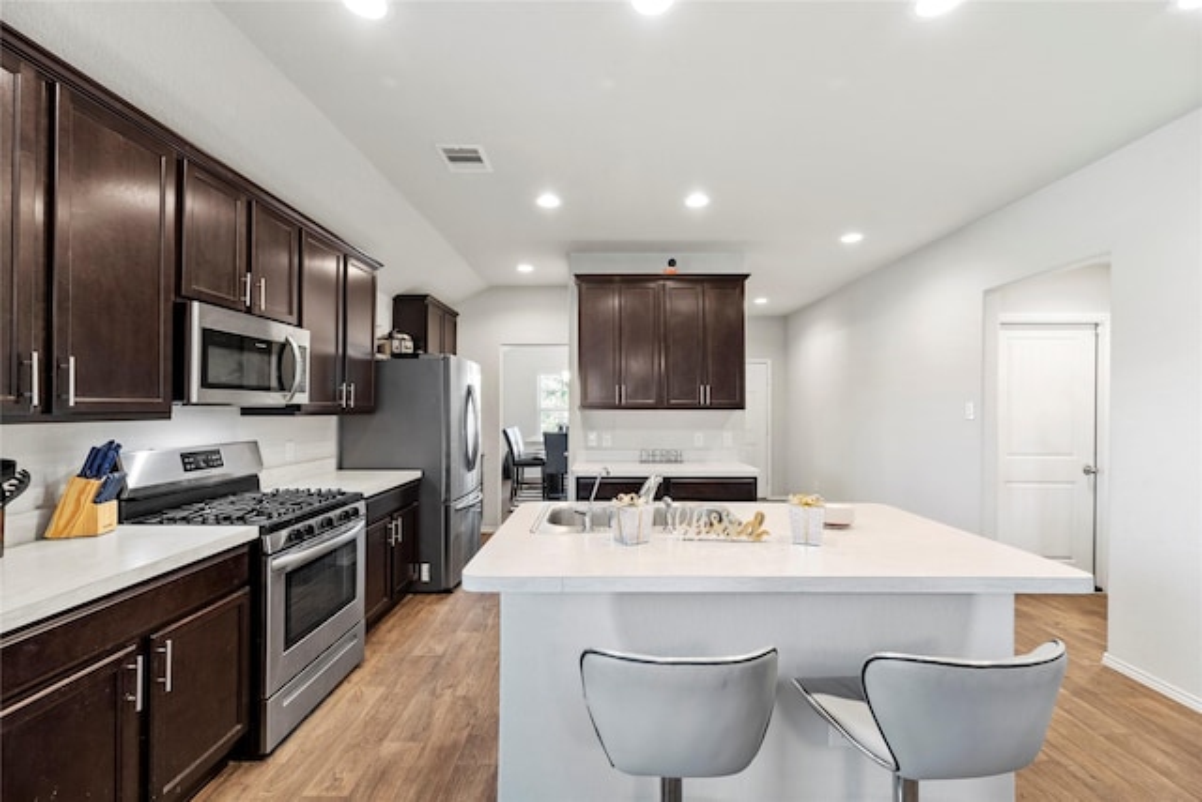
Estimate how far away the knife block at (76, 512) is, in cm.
203.3
